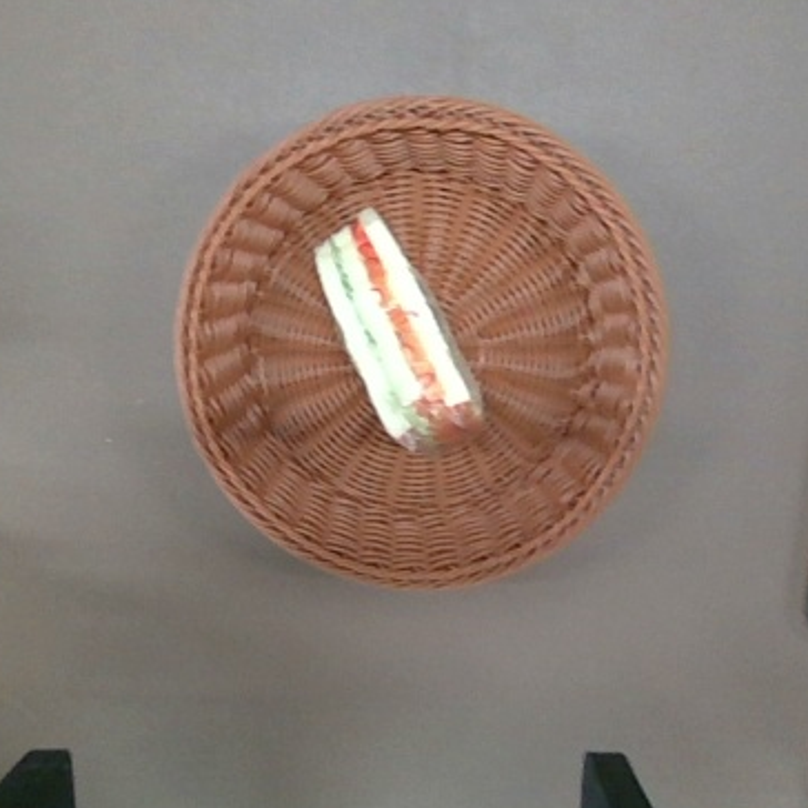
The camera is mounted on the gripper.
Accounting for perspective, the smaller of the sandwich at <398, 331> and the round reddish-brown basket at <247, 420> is the sandwich.
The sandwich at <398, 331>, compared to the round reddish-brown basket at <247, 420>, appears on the right side in the image.
